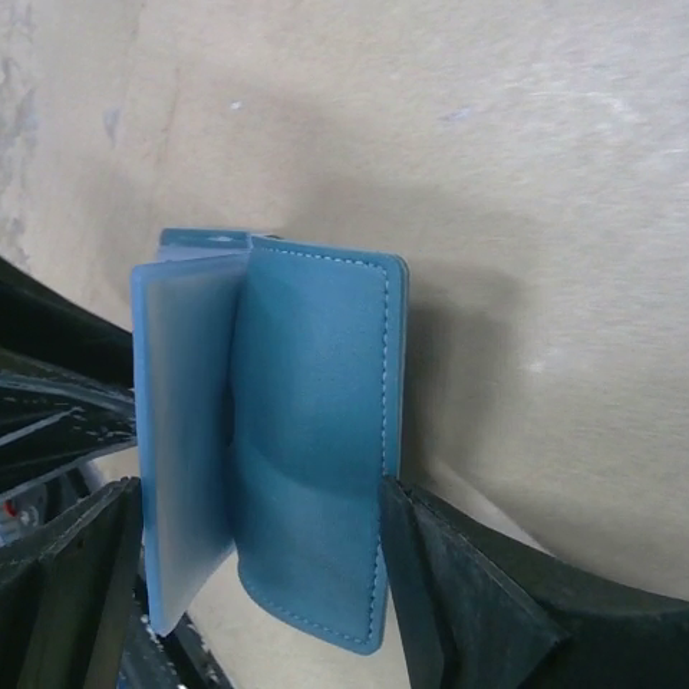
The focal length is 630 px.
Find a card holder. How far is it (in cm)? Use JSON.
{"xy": [269, 316], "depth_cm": 15.5}
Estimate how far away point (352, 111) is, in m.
0.174
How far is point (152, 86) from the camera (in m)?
0.256
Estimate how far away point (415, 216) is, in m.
0.162
